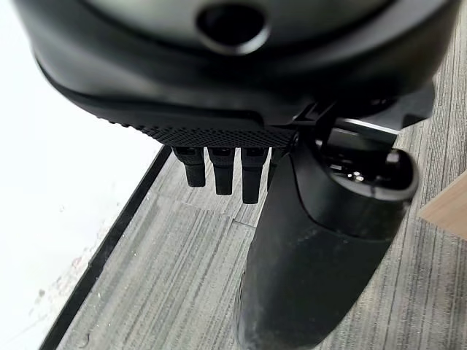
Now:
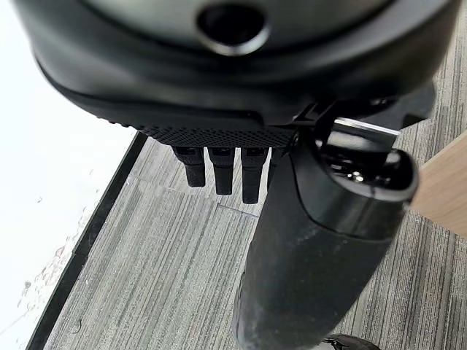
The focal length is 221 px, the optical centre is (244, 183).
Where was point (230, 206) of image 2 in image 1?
[245, 222]
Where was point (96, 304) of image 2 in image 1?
[105, 318]
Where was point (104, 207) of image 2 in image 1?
[123, 220]
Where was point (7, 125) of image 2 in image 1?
[43, 137]
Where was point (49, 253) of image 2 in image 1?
[66, 262]
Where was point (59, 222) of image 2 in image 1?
[79, 232]
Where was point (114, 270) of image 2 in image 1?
[126, 283]
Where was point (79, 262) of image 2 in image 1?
[94, 274]
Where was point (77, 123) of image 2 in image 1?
[106, 139]
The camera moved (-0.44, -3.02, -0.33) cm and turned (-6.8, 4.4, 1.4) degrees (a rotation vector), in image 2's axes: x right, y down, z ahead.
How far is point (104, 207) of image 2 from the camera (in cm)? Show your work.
Same point in image 1: (123, 220)
Lens distortion: small
With the camera's turn undone = (123, 220) rotated by (6.8, -4.4, -1.4) degrees = (102, 198)
Parallax in y = 198 − 207 = -9 px, too small to triangulate
Depth by eye ≈ 71.4 cm
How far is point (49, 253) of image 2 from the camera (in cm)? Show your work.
Same point in image 1: (66, 262)
Lens distortion: small
With the camera's turn undone = (66, 262) rotated by (6.8, -4.4, -1.4) degrees = (45, 242)
Parallax in y = 242 − 253 = -11 px
Pixels from centre = 242 − 183 = 59 px
Depth = (focal length × move down − pixels from centre × move ahead) / parallax = (221 × (-3.02) − 59 × (-0.33)) / (-11) = (-667.42 − (-19.47)) / (-11) = -647.95 / (-11) = 58.9 cm
